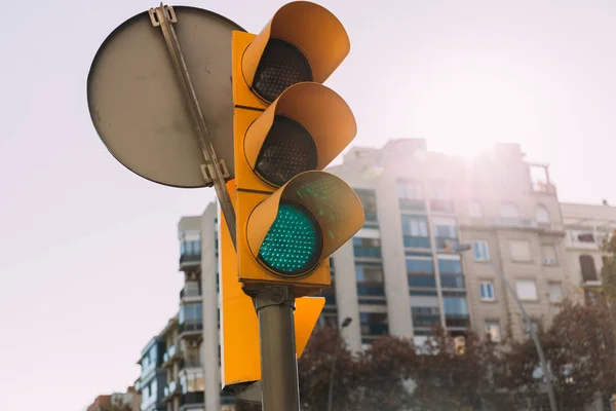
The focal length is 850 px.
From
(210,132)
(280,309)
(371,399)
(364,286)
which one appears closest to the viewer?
(280,309)

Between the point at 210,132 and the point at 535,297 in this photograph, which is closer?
the point at 210,132

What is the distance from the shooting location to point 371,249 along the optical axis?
2210 inches

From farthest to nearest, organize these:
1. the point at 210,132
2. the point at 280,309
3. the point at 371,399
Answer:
the point at 371,399 → the point at 210,132 → the point at 280,309

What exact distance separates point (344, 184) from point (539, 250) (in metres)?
58.6

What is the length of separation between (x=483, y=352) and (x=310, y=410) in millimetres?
11100

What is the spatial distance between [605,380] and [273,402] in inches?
1802

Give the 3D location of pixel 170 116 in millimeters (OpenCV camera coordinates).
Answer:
(-535, -347, 3322)

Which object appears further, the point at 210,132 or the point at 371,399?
the point at 371,399

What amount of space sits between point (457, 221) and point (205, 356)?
19600 millimetres

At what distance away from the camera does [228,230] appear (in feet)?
10.0

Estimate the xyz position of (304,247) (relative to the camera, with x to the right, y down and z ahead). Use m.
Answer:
(-0.01, 0.14, 2.86)

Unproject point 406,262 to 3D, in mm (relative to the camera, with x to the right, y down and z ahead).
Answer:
(6414, 3728, 55656)

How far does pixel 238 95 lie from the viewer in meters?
3.02

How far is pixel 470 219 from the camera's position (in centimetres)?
5900

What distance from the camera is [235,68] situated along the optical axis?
10.1ft

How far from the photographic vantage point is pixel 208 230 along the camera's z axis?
198 feet

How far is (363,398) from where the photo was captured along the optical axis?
44531 millimetres

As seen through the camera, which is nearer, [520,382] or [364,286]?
[520,382]

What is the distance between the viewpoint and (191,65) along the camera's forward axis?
340cm

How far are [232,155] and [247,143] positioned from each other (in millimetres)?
416

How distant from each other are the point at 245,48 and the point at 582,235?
6544 cm

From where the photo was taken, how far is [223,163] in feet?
10.6
